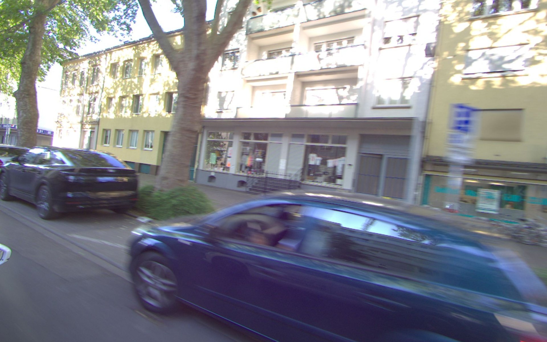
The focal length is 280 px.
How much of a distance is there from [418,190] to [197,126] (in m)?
11.0

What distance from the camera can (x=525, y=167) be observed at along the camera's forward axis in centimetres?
1110

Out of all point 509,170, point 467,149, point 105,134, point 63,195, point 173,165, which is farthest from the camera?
point 105,134

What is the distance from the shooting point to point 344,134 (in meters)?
16.0

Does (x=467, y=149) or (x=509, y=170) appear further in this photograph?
(x=509, y=170)

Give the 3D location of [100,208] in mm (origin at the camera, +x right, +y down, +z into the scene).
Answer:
(-3939, 655, 6344)

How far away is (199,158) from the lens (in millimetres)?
22530

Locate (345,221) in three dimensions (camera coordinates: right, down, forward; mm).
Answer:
(684, 401, 2725)

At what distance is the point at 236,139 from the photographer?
20281mm

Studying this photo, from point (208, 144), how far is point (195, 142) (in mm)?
14831

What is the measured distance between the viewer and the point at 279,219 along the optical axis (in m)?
3.93

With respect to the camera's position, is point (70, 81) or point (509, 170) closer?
point (509, 170)

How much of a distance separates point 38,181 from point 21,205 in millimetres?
1891

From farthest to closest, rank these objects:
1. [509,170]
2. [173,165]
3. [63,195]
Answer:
[509,170]
[173,165]
[63,195]

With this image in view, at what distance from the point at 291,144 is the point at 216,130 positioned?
6.95 meters

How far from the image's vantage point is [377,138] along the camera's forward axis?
15243 millimetres

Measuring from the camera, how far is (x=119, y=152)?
1136 inches

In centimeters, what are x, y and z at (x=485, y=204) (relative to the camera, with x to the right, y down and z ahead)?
(931, 110, 1242)

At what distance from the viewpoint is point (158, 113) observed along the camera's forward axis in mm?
25650

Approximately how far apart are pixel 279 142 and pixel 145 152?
48.6ft

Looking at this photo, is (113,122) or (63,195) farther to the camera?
(113,122)

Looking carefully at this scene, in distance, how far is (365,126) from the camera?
14.8 meters

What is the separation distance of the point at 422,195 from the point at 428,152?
202 centimetres
